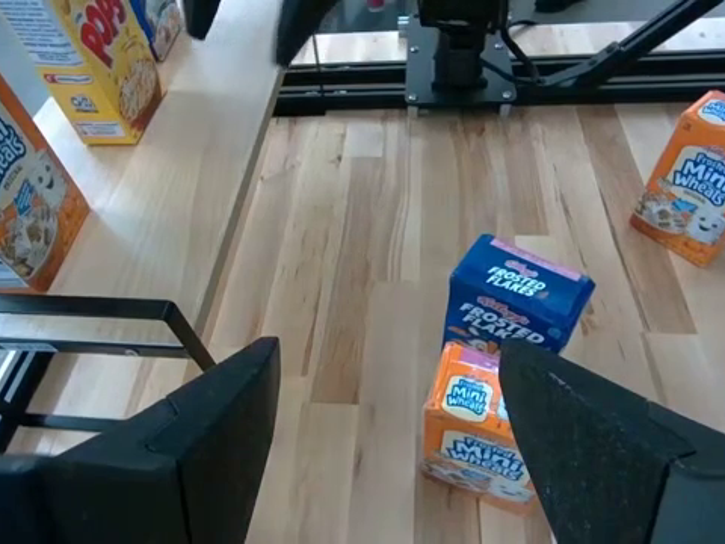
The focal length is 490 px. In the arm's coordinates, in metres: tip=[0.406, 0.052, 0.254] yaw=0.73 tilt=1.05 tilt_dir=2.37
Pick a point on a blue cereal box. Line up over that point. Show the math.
Blue cereal box: pixel (518, 295)
Where the gripper would land: below the picture
Gap right in the picture ~ 0.068 m
Gap up in the picture ~ 0.115 m
Picture right, in the arm's axes = (cos(yaw), sin(yaw)) = (cos(0.73), sin(0.73)) = (0.745, 0.667)
Picture up, in the arm's axes = (-sin(yaw), cos(yaw)) = (-0.667, 0.745)
Move = gap right * picture right + gap up * picture up = 0.068 * (0.745, 0.667) + 0.115 * (-0.667, 0.745) = (-0.026, 0.131) m
Target = tip + move = (0.406, 0.052) + (-0.026, 0.131) = (0.380, 0.183) m
Length of the move = sqrt((-0.026)**2 + 0.131**2) = 0.134 m
Already lined up (within 0.02 m)? 0.134 >= 0.02, so no
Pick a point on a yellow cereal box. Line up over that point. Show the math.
Yellow cereal box: pixel (82, 35)
Where the gripper would land: below the picture
Gap right in the picture ~ -0.180 m
Gap up in the picture ~ 0.250 m
Picture right, in the arm's axes = (cos(yaw), sin(yaw)) = (cos(0.73), sin(0.73)) = (0.745, 0.667)
Picture up, in the arm's axes = (-sin(yaw), cos(yaw)) = (-0.667, 0.745)
Move = gap right * picture right + gap up * picture up = -0.180 * (0.745, 0.667) + 0.250 * (-0.667, 0.745) = (-0.301, 0.066) m
Target = tip + move = (0.406, 0.052) + (-0.301, 0.066) = (0.105, 0.118) m
Length of the move = sqrt((-0.301)**2 + 0.066**2) = 0.308 m
Already lined up (within 0.02 m)? 0.308 >= 0.02, so no
